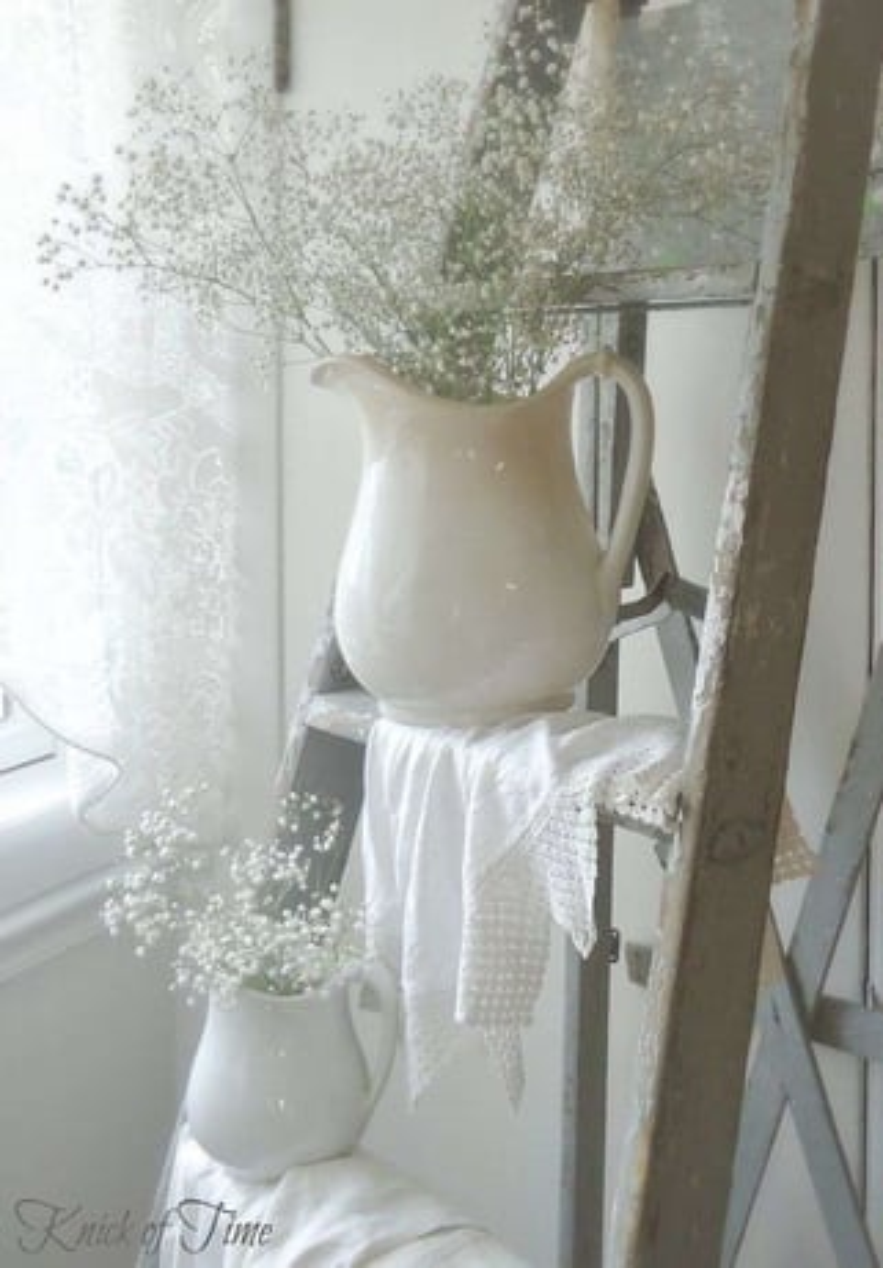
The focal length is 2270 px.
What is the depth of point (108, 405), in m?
1.898
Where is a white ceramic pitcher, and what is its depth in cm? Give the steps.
Pixel: (480, 545)
Edge pixels: (455, 724), (502, 402)
Span in the image = √((502 - 455)² + (724 - 402)²) = 325 px
True span ≈ 22.5 cm
Depth = focal length · true span / span in the image = 2270 · 22.5 / 325 = 157.2 cm
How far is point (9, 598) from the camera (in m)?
1.867
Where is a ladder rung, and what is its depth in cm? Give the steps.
Pixel: (364, 716)
Edge pixels: (312, 702), (669, 837)
Span in the image = √((669 - 312)² + (837 - 702)²) = 382 px
True span ≈ 28.6 cm
Depth = focal length · true span / span in the image = 2270 · 28.6 / 382 = 170.0 cm
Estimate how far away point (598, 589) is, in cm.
158.9
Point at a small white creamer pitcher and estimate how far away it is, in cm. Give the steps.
Pixel: (290, 1076)
Edge pixels: (202, 1145), (394, 986)
Span in the image = √((394 - 202)² + (1145 - 986)²) = 249 px
True span ≈ 18.6 cm
Depth = focal length · true span / span in the image = 2270 · 18.6 / 249 = 169.6 cm
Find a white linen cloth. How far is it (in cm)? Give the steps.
Pixel: (502, 862)
Edge pixels: (408, 1076), (595, 719)
Span in the image = √((595 - 408)² + (1076 - 719)²) = 403 px
True span ≈ 26.8 cm
Depth = focal length · true span / span in the image = 2270 · 26.8 / 403 = 151.0 cm
